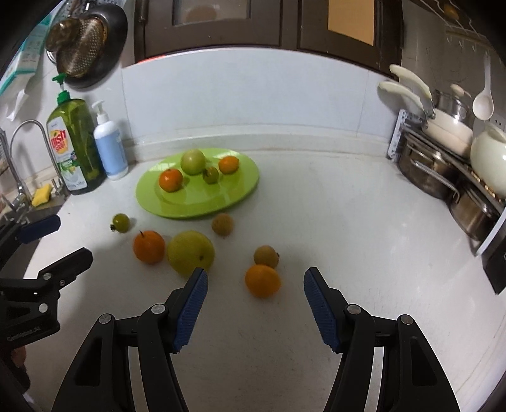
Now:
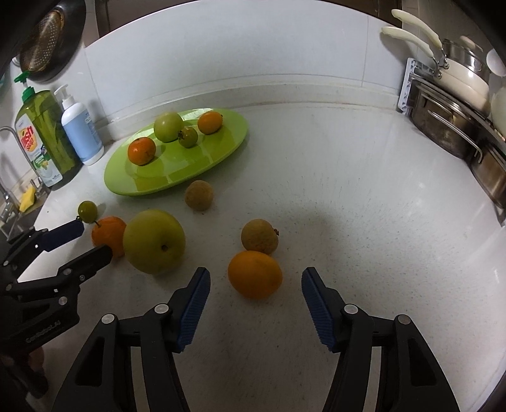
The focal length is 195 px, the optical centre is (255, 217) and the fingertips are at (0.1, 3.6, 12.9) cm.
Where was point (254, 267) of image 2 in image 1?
[263, 275]
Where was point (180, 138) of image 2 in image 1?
[204, 175]
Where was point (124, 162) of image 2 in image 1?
[153, 186]
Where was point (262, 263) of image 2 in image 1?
[269, 273]
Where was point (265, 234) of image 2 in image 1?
[270, 255]
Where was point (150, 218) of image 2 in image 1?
[192, 236]
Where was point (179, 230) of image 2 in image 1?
[211, 247]
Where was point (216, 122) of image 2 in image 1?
[233, 165]
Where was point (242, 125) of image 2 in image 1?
[254, 170]
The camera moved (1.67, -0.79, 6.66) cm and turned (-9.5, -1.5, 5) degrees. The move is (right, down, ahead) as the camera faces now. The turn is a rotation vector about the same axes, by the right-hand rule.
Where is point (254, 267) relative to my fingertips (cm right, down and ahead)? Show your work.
Match in image 1: (263, 275)
Lens distortion: small
Without the rotation = (263, 275) rotated by (9.5, 1.5, -5) degrees = (271, 240)
Parallax in y = 240 - 267 = -27 px
Pixels from centre = 240 - 217 = 23 px
Depth = (focal length · move down - pixels from centre · move ahead) / parallax = (195 · (-0.79) - 23 · 6.66) / (-27) = (-154.05 - 153.18) / (-27) = -307.23 / (-27) = 11.4 cm
Right of the camera = (x - centre x) · depth / focal length = (254 - 255) · 11.4 / 195 = -0.1 cm
Down from the camera = (y - centre y) · depth / focal length = (267 - 217) · 11.4 / 195 = 2.9 cm
From the fingertips = (right, down, depth) - fingertips = (-0.1, 2.9, 11.4) - (0.1, 3.6, 12.9) = (-0.2, -0.7, -1.5) cm
Would closing now pinch that exact spot? maybe
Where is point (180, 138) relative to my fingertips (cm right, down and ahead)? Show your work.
Match in image 1: (204, 175)
Lens distortion: too large to triangulate
Depth ≈ 23.5 cm
Right of the camera ≈ -10.2 cm
Down from the camera ≈ -10.7 cm
From the fingertips = (right, down, depth) - fingertips = (-10.2, -10.7, 23.5) - (0.1, 3.6, 12.9) = (-10.3, -14.3, 10.6) cm
Would closing now pinch that exact spot? no
